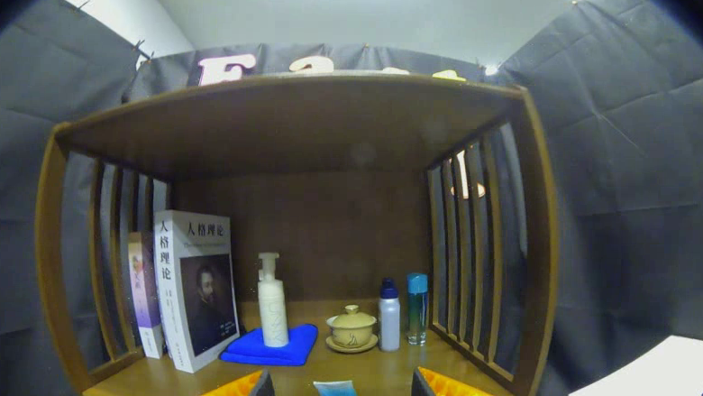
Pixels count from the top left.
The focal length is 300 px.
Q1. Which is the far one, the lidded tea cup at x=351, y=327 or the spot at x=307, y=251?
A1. spot at x=307, y=251

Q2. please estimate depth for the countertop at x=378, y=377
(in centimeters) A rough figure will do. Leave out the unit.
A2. 32

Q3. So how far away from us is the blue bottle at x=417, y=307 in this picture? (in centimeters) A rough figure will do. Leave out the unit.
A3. 45

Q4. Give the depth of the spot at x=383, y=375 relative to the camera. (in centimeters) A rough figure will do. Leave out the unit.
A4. 32

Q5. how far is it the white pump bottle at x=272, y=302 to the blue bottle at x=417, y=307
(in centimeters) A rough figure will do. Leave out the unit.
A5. 24

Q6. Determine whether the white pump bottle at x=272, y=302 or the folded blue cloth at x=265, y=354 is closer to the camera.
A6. folded blue cloth

